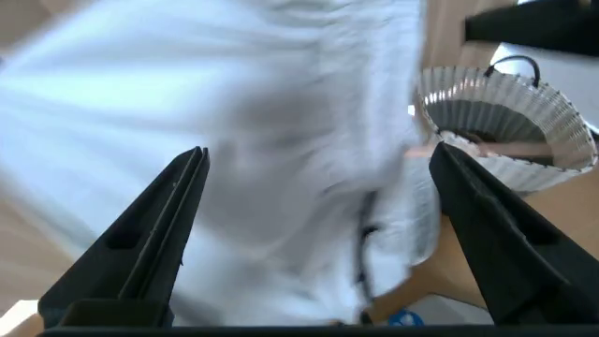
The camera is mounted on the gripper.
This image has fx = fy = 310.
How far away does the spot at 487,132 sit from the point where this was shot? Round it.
103 cm
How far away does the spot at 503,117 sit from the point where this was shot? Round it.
96 cm
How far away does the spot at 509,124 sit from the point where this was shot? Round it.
96 cm
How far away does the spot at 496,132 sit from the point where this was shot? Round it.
101 cm
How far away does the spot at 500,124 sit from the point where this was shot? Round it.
99 cm
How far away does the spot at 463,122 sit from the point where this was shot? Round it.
105 cm
